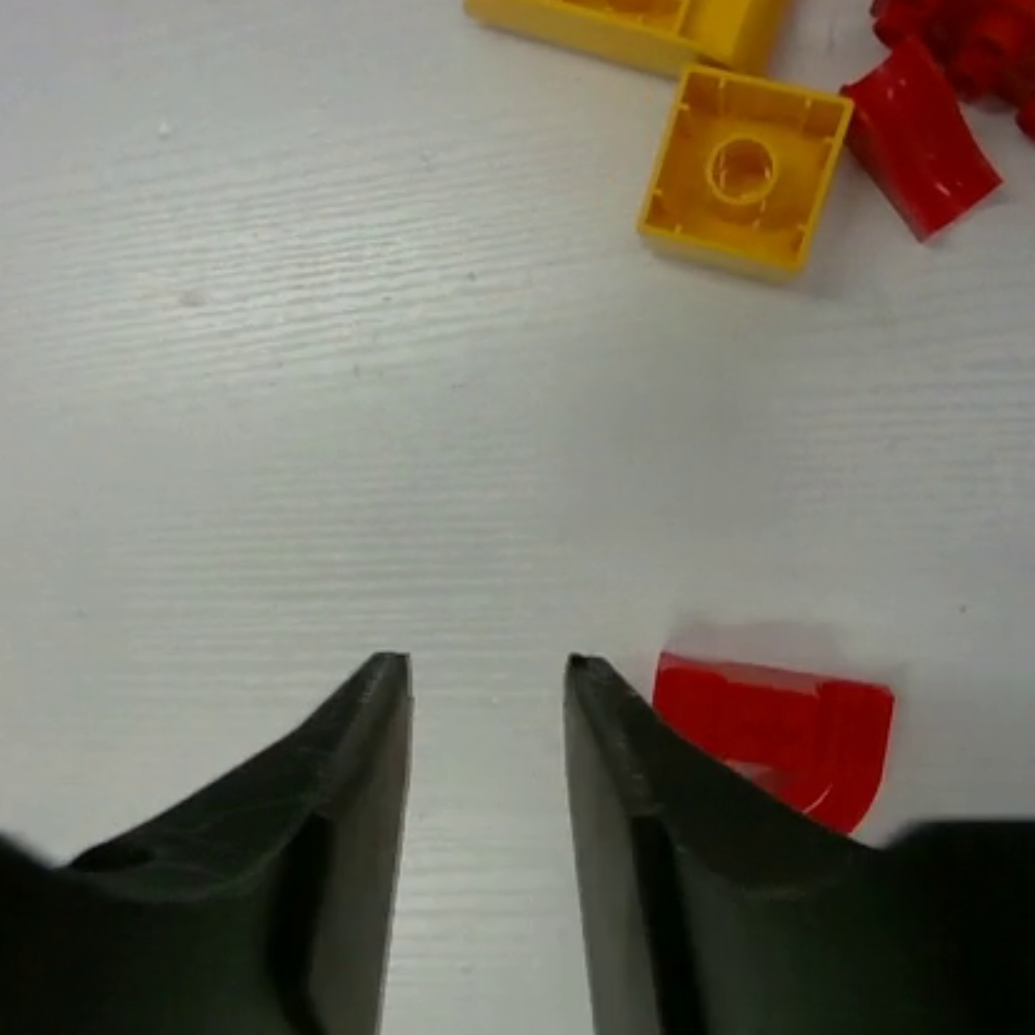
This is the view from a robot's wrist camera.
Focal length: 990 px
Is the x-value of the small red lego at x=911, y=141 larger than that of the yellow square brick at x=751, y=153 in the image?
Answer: Yes
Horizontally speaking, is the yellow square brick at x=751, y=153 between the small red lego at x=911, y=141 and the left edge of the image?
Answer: Yes
